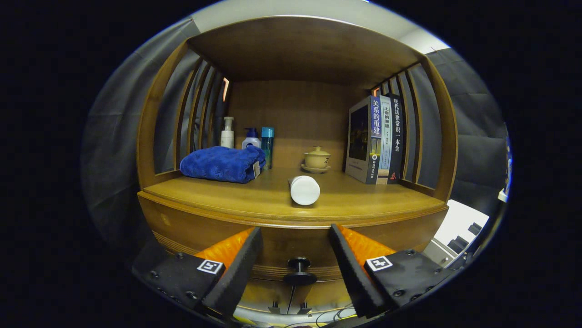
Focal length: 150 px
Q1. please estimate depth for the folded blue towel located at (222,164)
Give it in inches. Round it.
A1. 11

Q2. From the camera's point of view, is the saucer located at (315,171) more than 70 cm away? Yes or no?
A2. no

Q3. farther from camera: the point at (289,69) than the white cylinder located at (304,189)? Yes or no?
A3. yes

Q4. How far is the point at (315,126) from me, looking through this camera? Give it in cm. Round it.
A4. 54

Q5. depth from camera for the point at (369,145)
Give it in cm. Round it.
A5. 34

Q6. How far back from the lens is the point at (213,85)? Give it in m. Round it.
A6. 0.36

